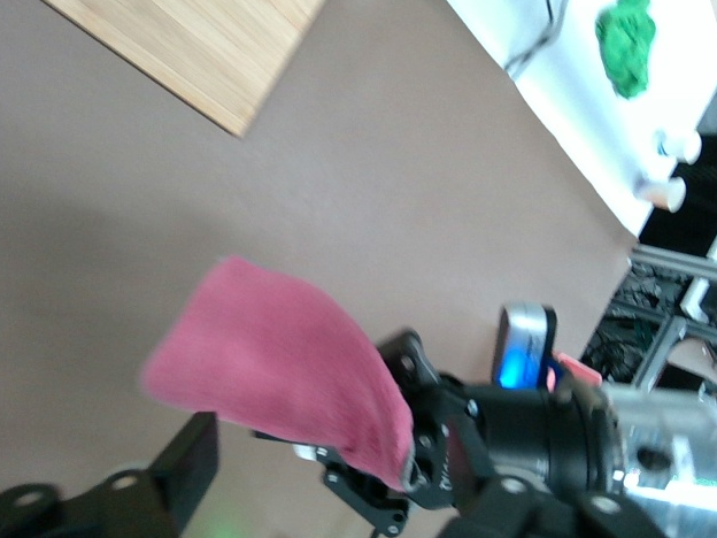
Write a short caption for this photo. A robot gripper and a piece of fabric are seen above a plain surface, with a white table and other items at the edges.
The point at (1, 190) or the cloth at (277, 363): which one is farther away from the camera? the point at (1, 190)
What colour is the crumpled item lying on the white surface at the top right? It is bright green.
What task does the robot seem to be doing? It seems to be picking up or moving a pink cloth.
